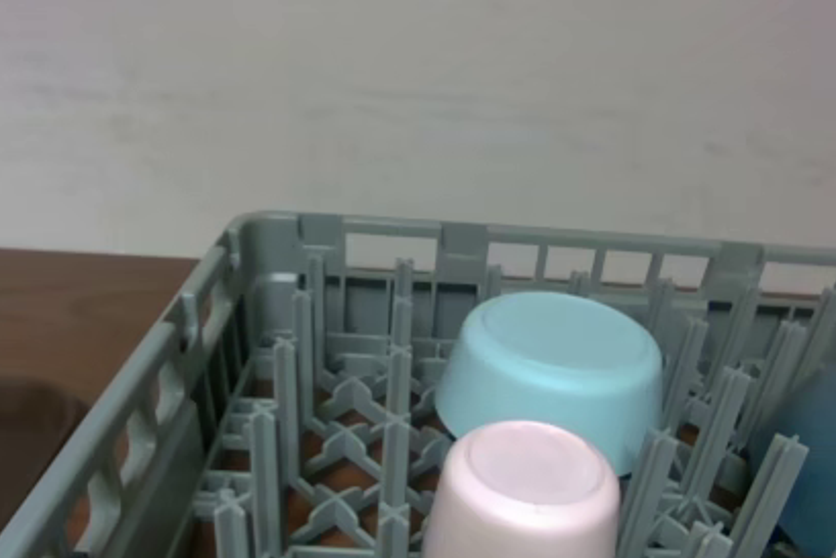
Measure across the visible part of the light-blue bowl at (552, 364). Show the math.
Real size ≈ 10.0 cm
Edge pixels: (452, 351), (659, 399)
Size in the image = sqrt((659 - 452)^2 + (399 - 351)^2) = 212 px
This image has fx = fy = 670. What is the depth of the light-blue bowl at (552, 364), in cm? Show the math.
Depth = focal length * real size / size in the image = 670 * 10.0 / 212 = 31.6 cm
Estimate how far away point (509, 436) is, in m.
0.23
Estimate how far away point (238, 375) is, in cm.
41.8
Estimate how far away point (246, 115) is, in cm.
55.3
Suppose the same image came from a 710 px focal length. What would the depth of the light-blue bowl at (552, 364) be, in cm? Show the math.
Depth = focal length * real size / size in the image = 710 * 10.0 / 212 = 33.5 cm
